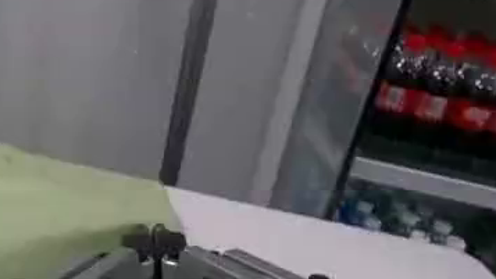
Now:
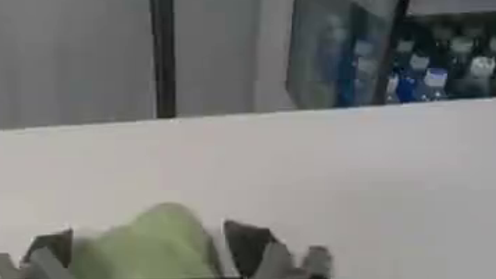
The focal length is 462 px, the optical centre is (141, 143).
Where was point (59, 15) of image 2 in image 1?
[93, 109]
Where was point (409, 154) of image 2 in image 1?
[267, 234]
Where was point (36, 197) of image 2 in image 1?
[28, 190]
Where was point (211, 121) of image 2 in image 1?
[154, 184]
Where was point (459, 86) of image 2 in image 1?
hidden
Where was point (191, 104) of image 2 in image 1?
hidden
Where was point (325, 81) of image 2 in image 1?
hidden
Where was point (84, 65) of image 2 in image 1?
[101, 156]
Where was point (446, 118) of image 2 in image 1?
[306, 225]
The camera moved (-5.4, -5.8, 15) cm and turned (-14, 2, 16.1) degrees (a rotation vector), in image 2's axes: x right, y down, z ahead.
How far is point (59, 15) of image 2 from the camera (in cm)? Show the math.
In image 1: (93, 109)
Lens distortion: small
With the camera's turn undone = (93, 109) rotated by (14, -2, -16.1) degrees = (50, 10)
Parallax in x = 50 - 59 = -9 px, too small to triangulate
Estimated depth: about 133.2 cm
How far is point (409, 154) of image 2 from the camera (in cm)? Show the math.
In image 1: (267, 234)
Lens distortion: small
With the camera's turn undone = (267, 234) rotated by (14, -2, -16.1) degrees = (253, 86)
Parallax in x = 253 - 409 = -156 px
Pixels from centre = 253 - 141 = 112 px
Depth = (focal length * move right - pixels from centre * move ahead) / parallax = (462 * (-5.4) - 112 * 15) / (-156) = (-2494.8 - 1680) / (-156) = -4174.8 / (-156) = 26.8 cm
